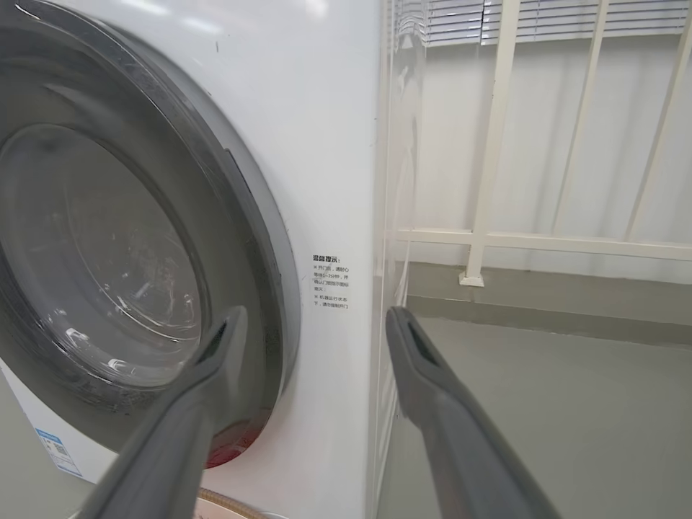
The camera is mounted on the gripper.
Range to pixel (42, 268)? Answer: 0.39 metres
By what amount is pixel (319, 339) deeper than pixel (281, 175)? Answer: 0.05 metres
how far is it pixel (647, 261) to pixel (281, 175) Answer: 1.25 metres
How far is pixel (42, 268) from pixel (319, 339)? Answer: 0.37 metres
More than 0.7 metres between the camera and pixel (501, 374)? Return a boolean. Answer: True
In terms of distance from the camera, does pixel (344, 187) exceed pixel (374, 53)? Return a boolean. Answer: True
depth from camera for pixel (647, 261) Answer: 1.10 metres
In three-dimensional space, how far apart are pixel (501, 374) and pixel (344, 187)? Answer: 0.79 metres
